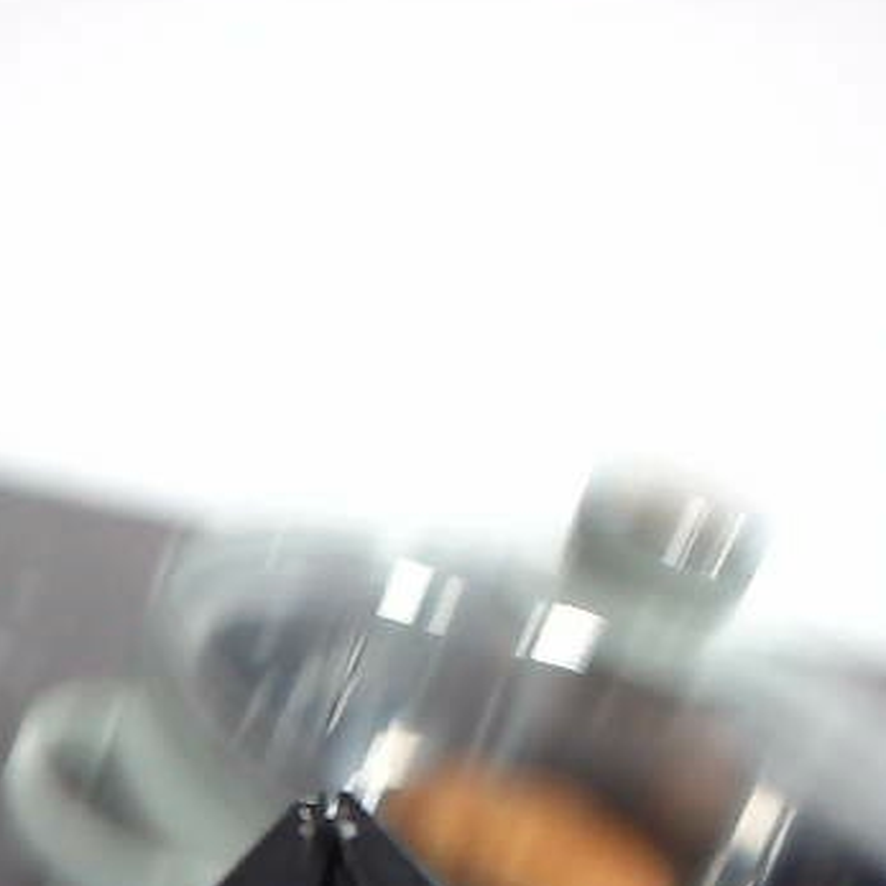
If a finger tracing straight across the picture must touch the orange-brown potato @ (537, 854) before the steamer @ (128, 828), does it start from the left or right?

Right

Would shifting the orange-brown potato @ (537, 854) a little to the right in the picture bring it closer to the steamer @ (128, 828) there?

No

